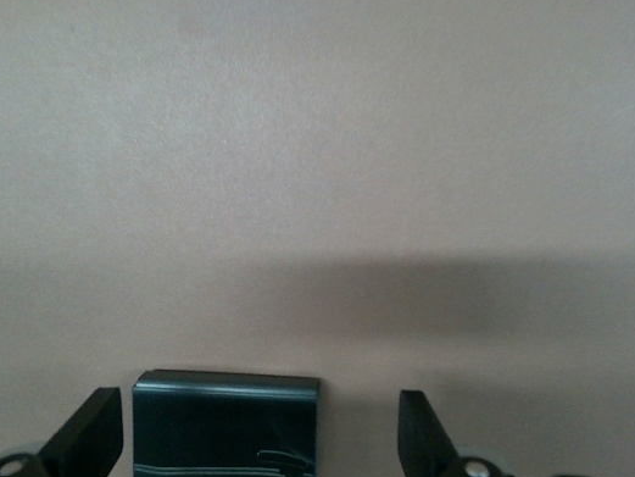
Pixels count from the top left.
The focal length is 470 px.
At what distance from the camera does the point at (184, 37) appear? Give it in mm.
I'd estimate 185 mm.

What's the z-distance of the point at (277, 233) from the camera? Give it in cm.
Its depth is about 19.0 cm.

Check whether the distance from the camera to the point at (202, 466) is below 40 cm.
yep

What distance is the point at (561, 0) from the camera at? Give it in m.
The depth is 0.180 m.

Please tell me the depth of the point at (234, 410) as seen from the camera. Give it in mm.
I'd say 181 mm.

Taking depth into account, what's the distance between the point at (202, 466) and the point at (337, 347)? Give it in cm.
Somewhere around 7.0 cm.

